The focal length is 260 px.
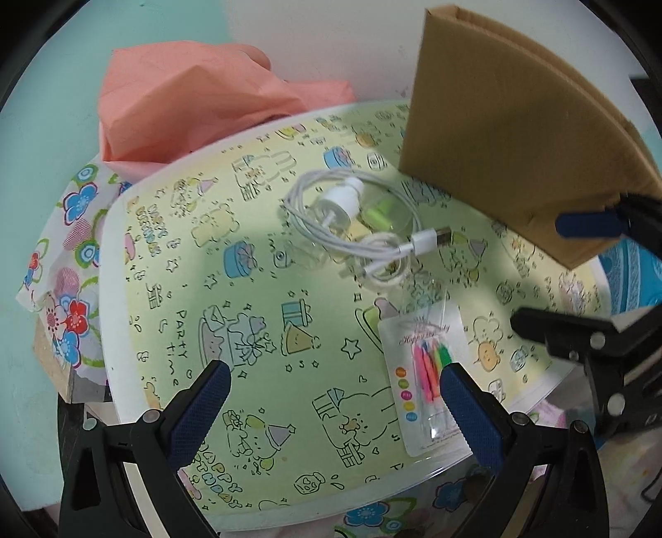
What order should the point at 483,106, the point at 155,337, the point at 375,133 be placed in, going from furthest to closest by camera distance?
the point at 375,133 → the point at 155,337 → the point at 483,106

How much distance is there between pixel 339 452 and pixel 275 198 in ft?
0.697

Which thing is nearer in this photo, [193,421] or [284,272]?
[193,421]

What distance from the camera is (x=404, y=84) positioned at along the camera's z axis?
31.3cm

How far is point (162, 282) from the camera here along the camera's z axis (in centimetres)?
18.1

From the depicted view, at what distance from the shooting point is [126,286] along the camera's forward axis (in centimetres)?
17.8

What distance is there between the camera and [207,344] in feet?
0.565

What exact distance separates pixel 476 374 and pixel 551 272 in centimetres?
14.1

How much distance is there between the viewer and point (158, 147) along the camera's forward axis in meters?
0.223

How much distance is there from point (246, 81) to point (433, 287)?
28.9 centimetres

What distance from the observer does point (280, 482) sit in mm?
151

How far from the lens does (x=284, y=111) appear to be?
243 mm

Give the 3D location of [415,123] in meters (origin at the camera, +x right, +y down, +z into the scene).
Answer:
(0.066, -0.124, 0.167)

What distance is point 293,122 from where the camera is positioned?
0.233 meters

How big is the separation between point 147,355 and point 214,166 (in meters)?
0.186

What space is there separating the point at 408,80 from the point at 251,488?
0.550 m

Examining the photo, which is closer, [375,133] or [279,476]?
[279,476]

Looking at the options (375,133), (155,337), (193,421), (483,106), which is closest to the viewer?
(193,421)

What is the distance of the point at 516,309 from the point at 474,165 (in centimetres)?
13.0

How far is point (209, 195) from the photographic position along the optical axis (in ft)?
0.673

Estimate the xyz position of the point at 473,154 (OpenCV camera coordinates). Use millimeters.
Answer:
(111, -99, 161)

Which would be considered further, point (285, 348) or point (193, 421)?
point (285, 348)

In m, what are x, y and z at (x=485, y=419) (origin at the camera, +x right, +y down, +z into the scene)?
(0.052, 0.047, 0.065)
